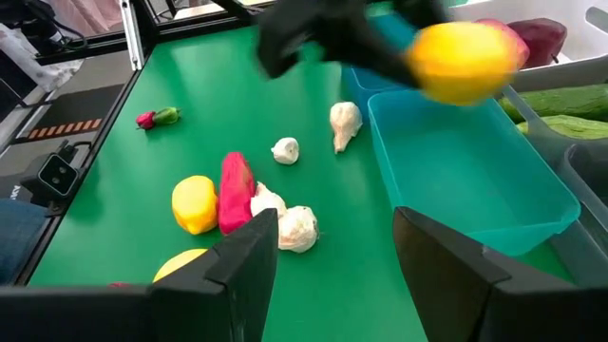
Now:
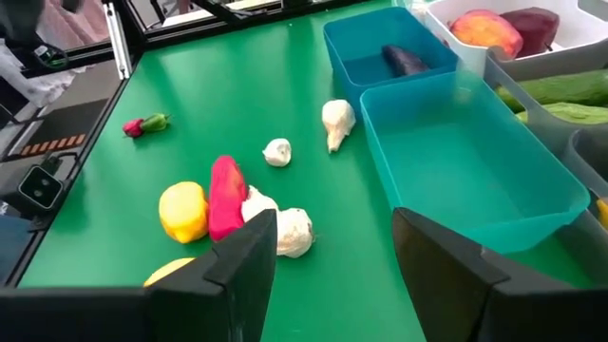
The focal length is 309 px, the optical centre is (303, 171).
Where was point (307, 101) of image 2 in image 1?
[316, 101]
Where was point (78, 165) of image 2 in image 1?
[92, 155]
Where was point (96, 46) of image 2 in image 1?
[109, 35]
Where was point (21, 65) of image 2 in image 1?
[36, 52]
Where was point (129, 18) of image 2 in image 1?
[143, 10]
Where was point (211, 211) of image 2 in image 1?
[221, 205]
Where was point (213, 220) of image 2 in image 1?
[222, 214]
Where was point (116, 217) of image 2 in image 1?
[129, 206]
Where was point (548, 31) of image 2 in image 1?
[555, 43]
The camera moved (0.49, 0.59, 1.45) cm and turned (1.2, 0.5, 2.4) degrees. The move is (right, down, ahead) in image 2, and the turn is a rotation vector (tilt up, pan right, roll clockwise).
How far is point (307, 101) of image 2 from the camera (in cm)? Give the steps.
In image 1: (316, 101)
Lens distortion: small
Without the rotation = (316, 101) rotated by (-1.2, -0.5, -2.4) degrees = (310, 107)
Parallax in y = 107 - 101 = 6 px, too small to triangulate
Depth ≈ 45.6 cm
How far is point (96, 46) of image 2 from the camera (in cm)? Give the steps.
In image 1: (109, 35)
Lens distortion: small
Without the rotation = (109, 35) rotated by (-1.2, -0.5, -2.4) degrees = (102, 50)
Parallax in x = 102 - 96 = 6 px, too small to triangulate
Depth ≈ 72.9 cm
